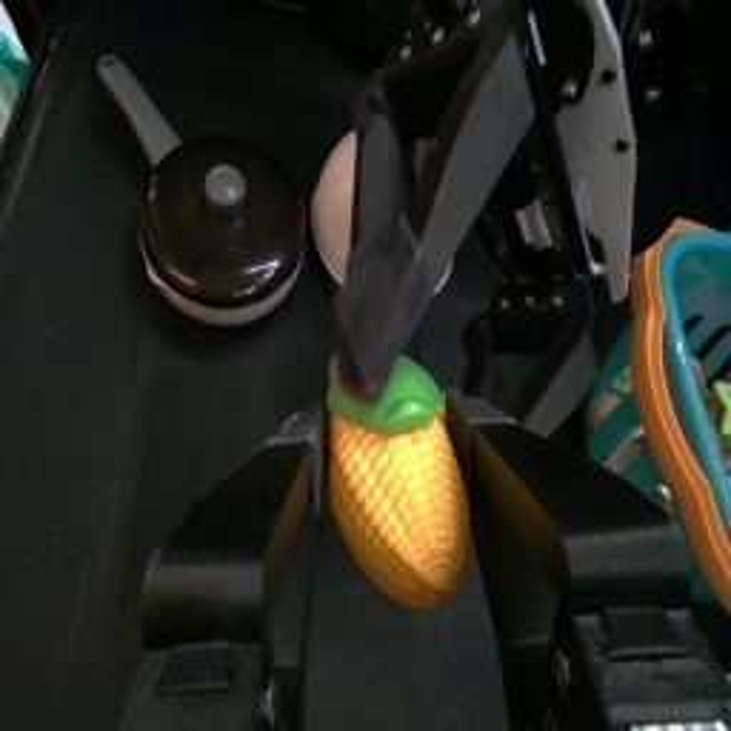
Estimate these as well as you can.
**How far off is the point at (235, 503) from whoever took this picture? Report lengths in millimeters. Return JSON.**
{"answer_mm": 87}

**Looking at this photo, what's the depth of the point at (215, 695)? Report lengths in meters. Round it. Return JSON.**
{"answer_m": 0.07}

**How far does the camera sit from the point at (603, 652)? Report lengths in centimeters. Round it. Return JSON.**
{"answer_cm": 7}

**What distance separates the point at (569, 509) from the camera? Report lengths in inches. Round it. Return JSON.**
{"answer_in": 3}

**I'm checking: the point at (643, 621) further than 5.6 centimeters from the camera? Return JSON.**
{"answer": true}

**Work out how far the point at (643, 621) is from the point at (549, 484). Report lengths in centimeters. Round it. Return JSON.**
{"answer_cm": 2}

